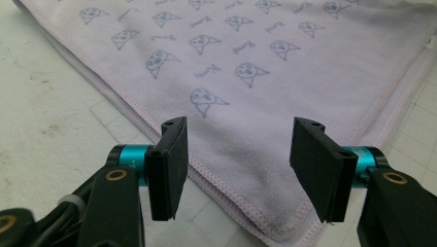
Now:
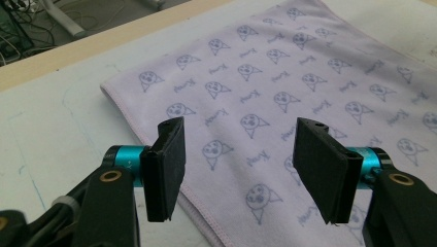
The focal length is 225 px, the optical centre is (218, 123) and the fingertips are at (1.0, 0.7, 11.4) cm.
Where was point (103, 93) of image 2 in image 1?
[15, 3]
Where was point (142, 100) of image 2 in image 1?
[56, 5]
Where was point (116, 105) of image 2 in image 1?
[29, 12]
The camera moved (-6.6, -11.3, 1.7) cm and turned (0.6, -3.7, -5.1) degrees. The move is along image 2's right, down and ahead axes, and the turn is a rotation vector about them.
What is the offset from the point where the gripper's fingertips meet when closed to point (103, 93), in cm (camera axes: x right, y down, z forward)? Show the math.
Same point in image 1: (15, 3)
Lens distortion: small
Corrected for the turn = (15, 3) rotated by (-0.6, 3.7, 5.1) degrees = (51, -4)
Parallax in y = -4 - 93 = -97 px
Pixels from centre = -4 - 123 = -127 px
Depth = (focal length * move down - pixels from centre * move ahead) / parallax = (225 * (-11.3) - (-127) * 1.7) / (-97) = (-2542.5 - (-215.9)) / (-97) = -2326.6 / (-97) = 24.0 cm
Right of the camera = (x - centre x) * depth / focal length = (103 - 218) * 24.0 / 225 = -12.3 cm
Down from the camera = (y - centre y) * depth / focal length = (93 - 123) * 24.0 / 225 = -3.2 cm
Offset = (right, down, depth) - fingertips = (-12.3, -3.2, 24.0) - (1.0, 0.7, 11.4) = (-13.3, -3.9, 12.6) cm
Would closing now pinch that exact spot? no
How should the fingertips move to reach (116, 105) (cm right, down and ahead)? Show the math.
Same point in image 1: (29, 12)
Lens distortion: small
Corrected for the turn = (29, 12) rotated by (-0.6, 3.7, 5.1) degrees = (63, 5)
Parallax in y = 5 - 105 = -100 px
Pixels from centre = 5 - 123 = -118 px
Depth = (focal length * move down - pixels from centre * move ahead) / parallax = (225 * (-11.3) - (-118) * 1.7) / (-100) = (-2542.5 - (-200.6)) / (-100) = -2341.9 / (-100) = 23.4 cm
Right of the camera = (x - centre x) * depth / focal length = (116 - 218) * 23.4 / 225 = -10.6 cm
Down from the camera = (y - centre y) * depth / focal length = (105 - 123) * 23.4 / 225 = -1.9 cm
Offset = (right, down, depth) - fingertips = (-10.6, -1.9, 23.4) - (1.0, 0.7, 11.4) = (-11.6, -2.6, 12.0) cm
Would closing now pinch that exact spot? no
